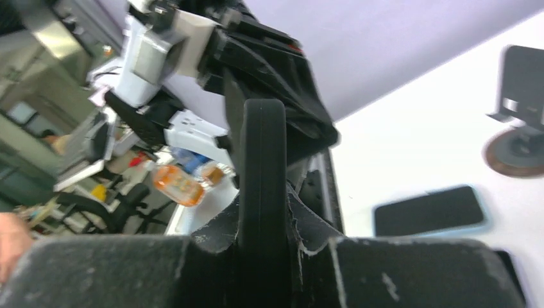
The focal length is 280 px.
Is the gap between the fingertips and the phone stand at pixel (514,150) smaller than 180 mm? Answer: No.
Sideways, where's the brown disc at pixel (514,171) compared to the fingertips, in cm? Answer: Right by 33.3 cm.
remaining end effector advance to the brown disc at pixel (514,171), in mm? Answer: 137 mm.
